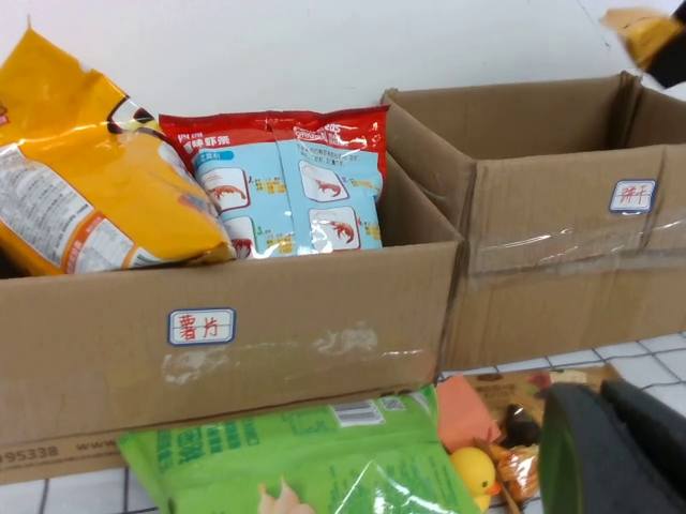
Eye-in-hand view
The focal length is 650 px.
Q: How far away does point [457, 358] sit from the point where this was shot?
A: about 20.5 in
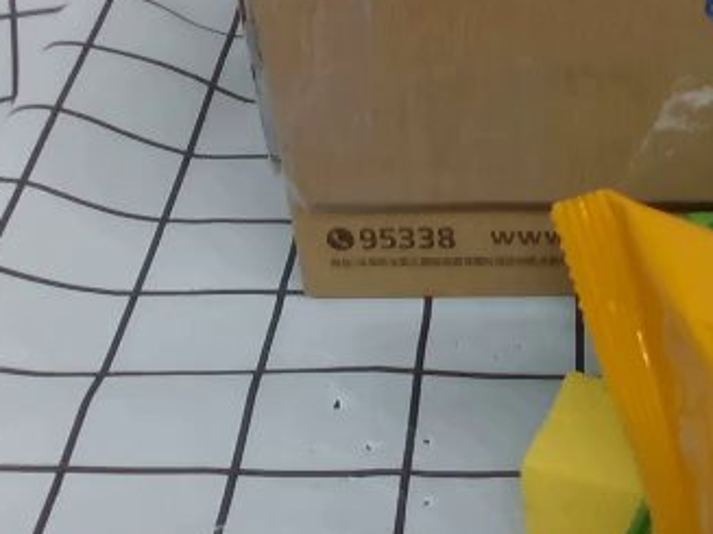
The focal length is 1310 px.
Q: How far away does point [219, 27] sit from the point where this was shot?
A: about 22.2 in
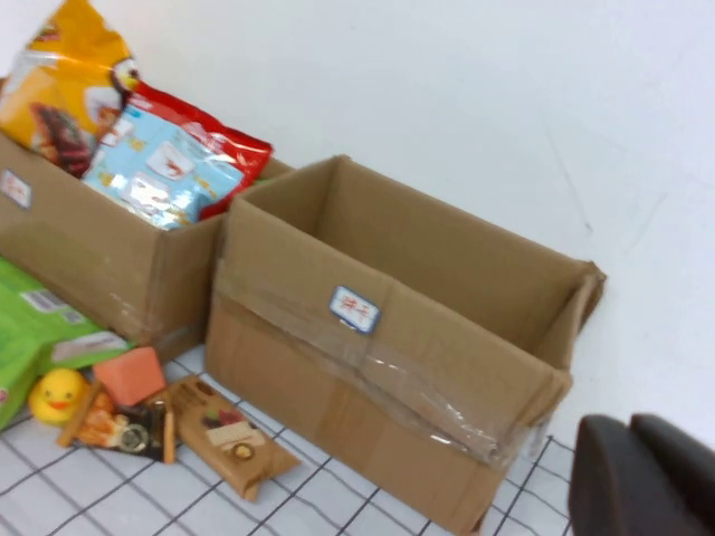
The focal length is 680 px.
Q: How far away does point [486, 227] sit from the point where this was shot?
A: about 24.2 in
